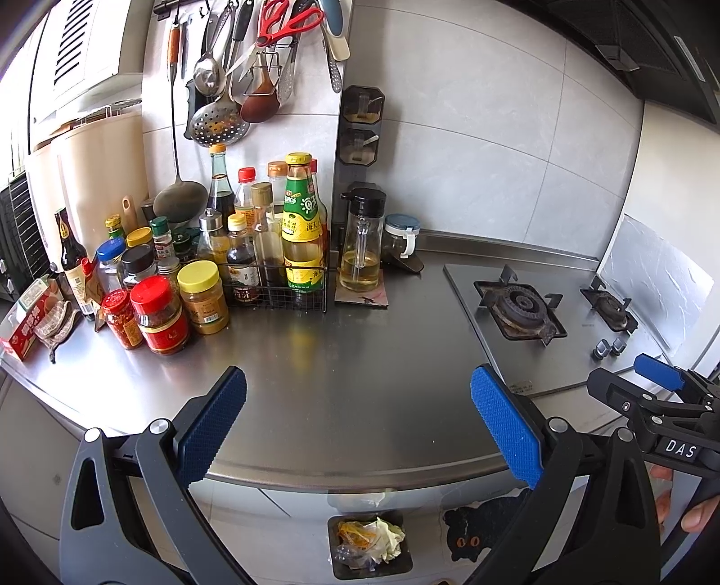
From where the picture was taken, the surface at (272, 445) is about eleven inches away.
The surface at (573, 195) has a depth from the camera of twenty-six inches.
From the viewpoint of this photo, the surface at (257, 383) is fourteen inches away.
